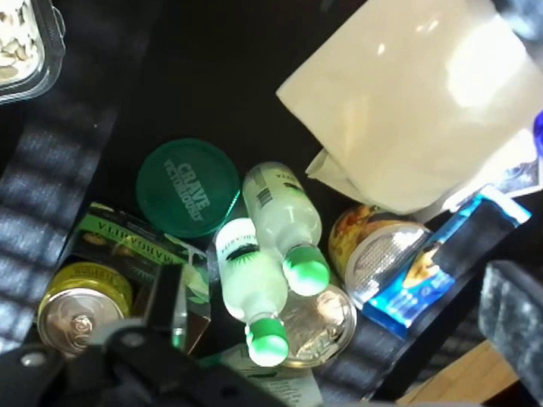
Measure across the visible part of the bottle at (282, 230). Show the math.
Physical size ≈ 4.5 cm
Opposite edges: (257, 239), (319, 218)
Apparent size = √((319 − 257)² + (239 − 218)²) = 65 px
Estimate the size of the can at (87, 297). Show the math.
Physical size ≈ 6.1 cm
Opposite edges: (40, 335), (118, 273)
Apparent size = √((118 − 40)² + (335 − 273)²) = 100 px
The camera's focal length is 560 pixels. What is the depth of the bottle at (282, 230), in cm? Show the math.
Distance = focal length × physical size / apparent size = 560 × 4.5 / 65 = 38.8 cm
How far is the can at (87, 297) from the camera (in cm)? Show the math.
Distance = focal length × physical size / apparent size = 560 × 6.1 / 100 = 34.2 cm
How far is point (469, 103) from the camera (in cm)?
44.8
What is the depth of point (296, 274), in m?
0.328
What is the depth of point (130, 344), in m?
0.113
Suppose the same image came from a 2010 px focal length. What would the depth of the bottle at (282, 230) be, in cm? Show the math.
Distance = focal length × physical size / apparent size = 2010 × 4.5 / 65 = 139.2 cm
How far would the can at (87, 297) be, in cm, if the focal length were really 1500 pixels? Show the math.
Distance = focal length × physical size / apparent size = 1500 × 6.1 / 100 = 91.5 cm
